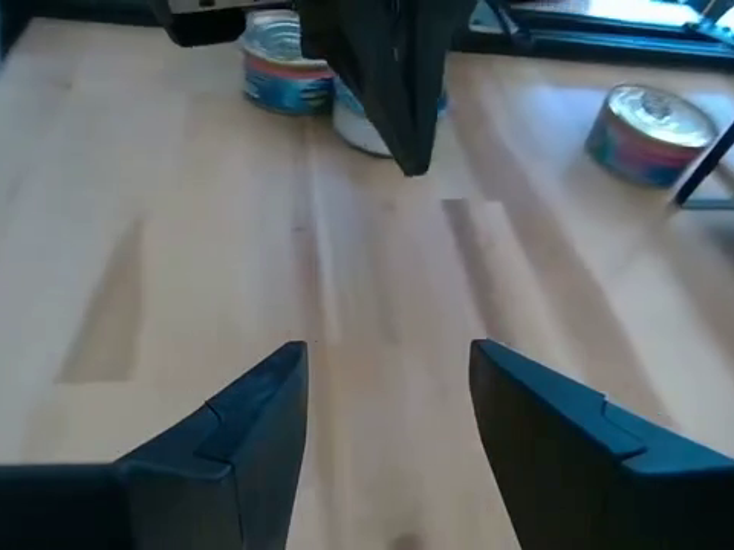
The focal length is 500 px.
the green-label tuna tin at pixel (653, 130) width, estimated (inches)	2.9
